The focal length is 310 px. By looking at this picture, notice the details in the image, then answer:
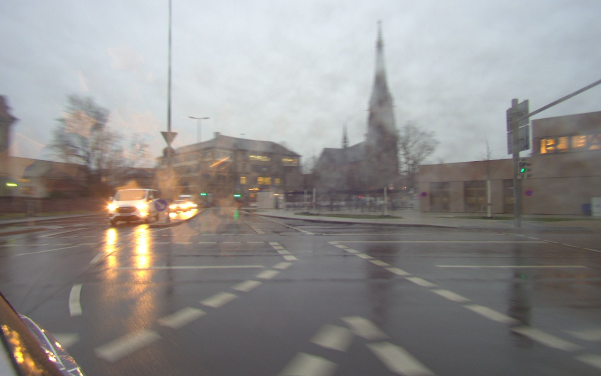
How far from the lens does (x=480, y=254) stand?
1088 inches

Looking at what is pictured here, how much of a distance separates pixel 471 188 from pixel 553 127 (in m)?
7.42

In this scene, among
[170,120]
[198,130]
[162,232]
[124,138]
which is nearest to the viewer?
[162,232]

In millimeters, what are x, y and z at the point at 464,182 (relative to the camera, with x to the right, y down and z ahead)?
(15489, -426, 28638)

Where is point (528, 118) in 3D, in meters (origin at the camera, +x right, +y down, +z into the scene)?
(11.18, -3.20, 15.00)

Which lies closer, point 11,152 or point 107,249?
point 107,249

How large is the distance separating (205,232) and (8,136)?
202 feet

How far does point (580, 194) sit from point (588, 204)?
96cm

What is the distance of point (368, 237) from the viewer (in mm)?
10415

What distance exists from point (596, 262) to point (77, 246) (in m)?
31.3

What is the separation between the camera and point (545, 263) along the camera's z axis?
24411mm

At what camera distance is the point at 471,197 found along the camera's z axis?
93.2 ft

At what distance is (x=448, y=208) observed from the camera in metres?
29.7

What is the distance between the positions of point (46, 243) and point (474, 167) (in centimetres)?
3017

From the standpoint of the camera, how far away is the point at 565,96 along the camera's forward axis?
40.9 feet

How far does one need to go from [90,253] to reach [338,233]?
756 cm

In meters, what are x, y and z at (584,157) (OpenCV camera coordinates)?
(21.54, -2.12, 23.30)

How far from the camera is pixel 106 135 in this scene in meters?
74.8

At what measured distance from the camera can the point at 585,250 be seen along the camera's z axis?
23.2 m

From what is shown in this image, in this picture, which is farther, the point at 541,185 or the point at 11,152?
the point at 11,152

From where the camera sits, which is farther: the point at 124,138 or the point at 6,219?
the point at 124,138

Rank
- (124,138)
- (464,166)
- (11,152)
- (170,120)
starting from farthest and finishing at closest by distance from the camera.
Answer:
(124,138)
(11,152)
(464,166)
(170,120)

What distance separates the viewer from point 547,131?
24704mm
